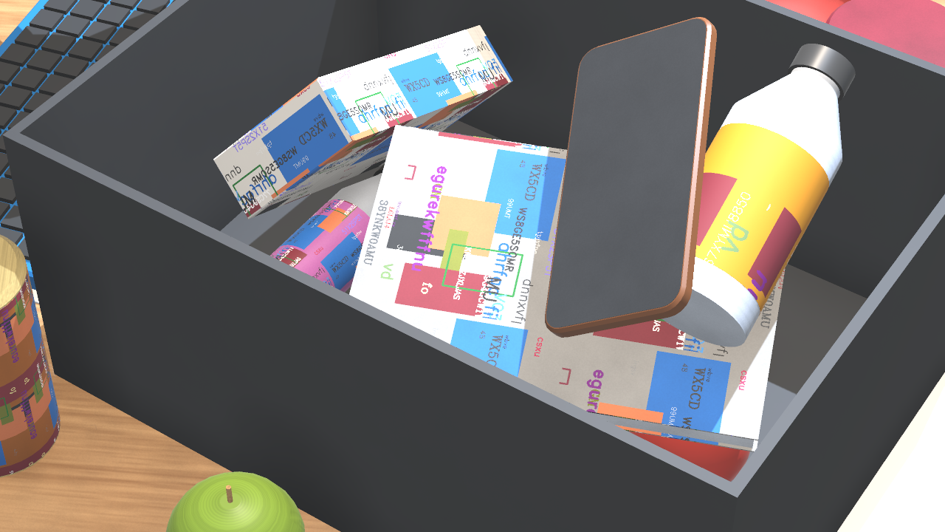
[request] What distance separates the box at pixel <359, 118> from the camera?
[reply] 101.1 centimetres
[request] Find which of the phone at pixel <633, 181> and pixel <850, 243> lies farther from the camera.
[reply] Pixel <850, 243>
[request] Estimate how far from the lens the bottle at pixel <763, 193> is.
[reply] 91.7 centimetres
